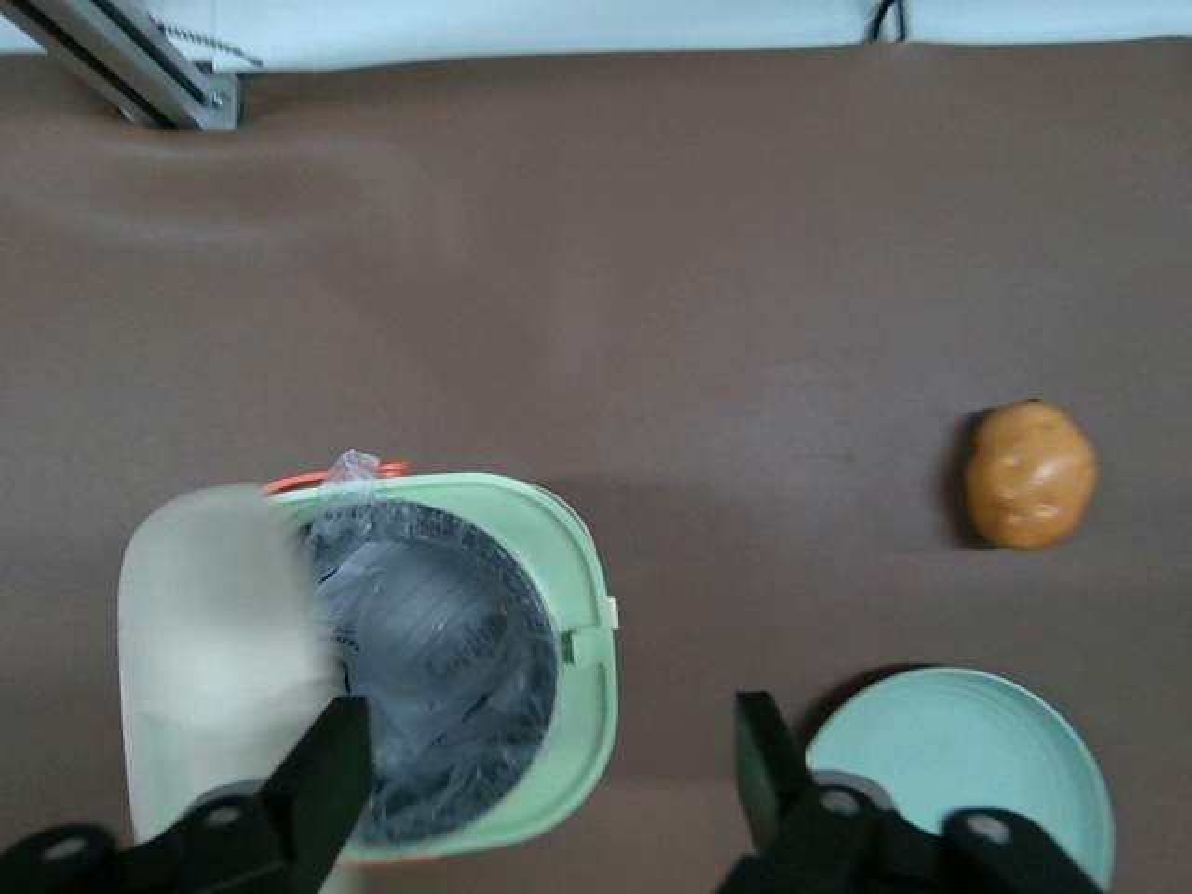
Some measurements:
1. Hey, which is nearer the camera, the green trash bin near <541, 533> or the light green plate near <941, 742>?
The green trash bin.
